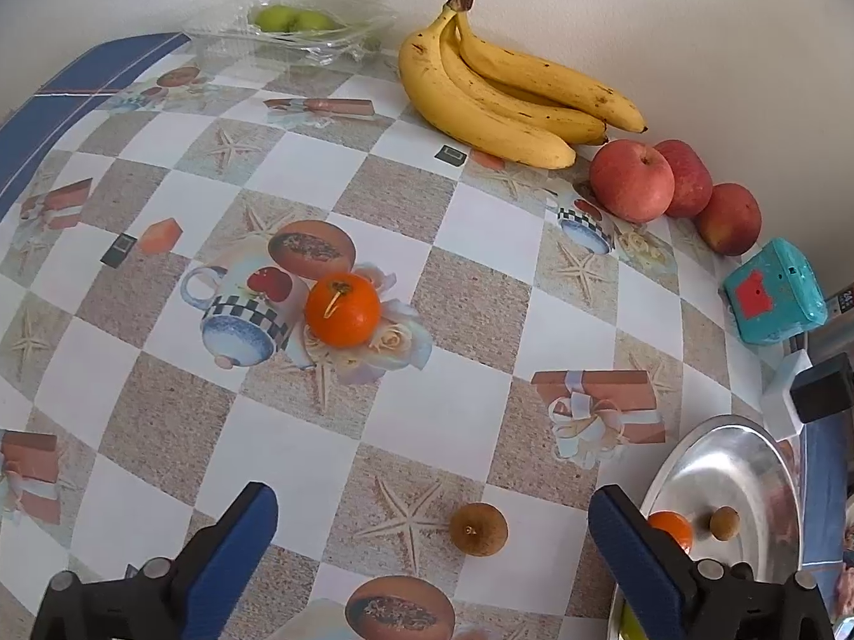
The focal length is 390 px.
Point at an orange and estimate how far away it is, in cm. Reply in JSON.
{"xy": [343, 305], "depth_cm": 17.2}
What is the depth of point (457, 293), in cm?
22.1
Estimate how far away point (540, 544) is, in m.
0.186
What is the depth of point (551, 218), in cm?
25.8
